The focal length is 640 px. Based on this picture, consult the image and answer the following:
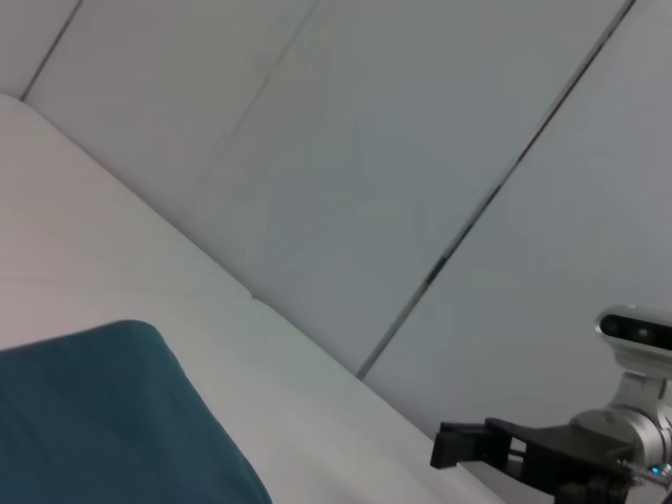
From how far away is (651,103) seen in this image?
784 mm

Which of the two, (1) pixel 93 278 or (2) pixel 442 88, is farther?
(2) pixel 442 88

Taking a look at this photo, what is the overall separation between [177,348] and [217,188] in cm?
43.0

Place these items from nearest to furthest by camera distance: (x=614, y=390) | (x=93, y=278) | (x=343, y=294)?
(x=93, y=278), (x=614, y=390), (x=343, y=294)

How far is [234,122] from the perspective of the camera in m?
0.98

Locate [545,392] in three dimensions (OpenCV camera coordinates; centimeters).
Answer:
(26.7, 16.7, 79.4)

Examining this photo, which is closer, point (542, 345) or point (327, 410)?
point (327, 410)

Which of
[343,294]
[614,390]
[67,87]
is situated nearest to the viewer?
[614,390]

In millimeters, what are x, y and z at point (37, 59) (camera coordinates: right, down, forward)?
(-492, -334, 1091)

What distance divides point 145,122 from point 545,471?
33.04 inches

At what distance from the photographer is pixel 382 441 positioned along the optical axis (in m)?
0.70

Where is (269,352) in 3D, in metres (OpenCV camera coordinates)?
(-0.069, 0.110, 0.735)

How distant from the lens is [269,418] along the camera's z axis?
57.6cm

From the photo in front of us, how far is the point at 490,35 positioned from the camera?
2.810 ft

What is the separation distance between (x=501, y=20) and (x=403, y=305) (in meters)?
0.40

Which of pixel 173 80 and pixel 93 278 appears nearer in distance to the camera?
pixel 93 278

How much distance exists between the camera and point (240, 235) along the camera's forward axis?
3.142ft

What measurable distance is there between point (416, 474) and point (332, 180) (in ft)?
1.39

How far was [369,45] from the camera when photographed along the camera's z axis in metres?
0.91

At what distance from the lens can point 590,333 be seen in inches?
30.81

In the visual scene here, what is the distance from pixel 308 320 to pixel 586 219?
1.280 feet

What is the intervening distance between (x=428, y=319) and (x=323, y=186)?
242 millimetres

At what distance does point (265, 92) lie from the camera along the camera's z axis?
0.96 metres
